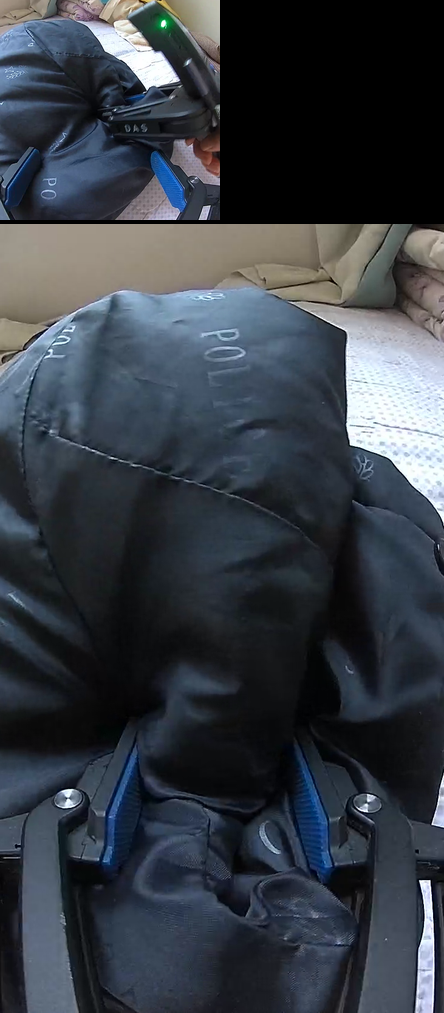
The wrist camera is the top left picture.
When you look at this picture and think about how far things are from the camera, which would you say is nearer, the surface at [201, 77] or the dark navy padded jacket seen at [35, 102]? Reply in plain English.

Between the surface at [201, 77] and the dark navy padded jacket seen at [35, 102], the one more in the foreground is the surface at [201, 77].

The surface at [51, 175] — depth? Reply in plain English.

The camera sees the surface at [51, 175] at a depth of 100 mm.

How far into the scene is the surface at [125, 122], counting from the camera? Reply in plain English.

From the look of it, the surface at [125, 122] is 119 mm from the camera.

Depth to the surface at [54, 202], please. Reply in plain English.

The range from the camera to the surface at [54, 202] is 83 mm.

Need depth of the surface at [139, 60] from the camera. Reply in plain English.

The range from the camera to the surface at [139, 60] is 382 mm.

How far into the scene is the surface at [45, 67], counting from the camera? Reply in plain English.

The surface at [45, 67] lies at roughly 150 mm from the camera.

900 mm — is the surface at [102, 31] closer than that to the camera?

Yes.

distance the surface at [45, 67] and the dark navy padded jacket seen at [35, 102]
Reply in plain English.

The estimated distance from the dark navy padded jacket seen at [35, 102] to the surface at [45, 67] is 47 mm.

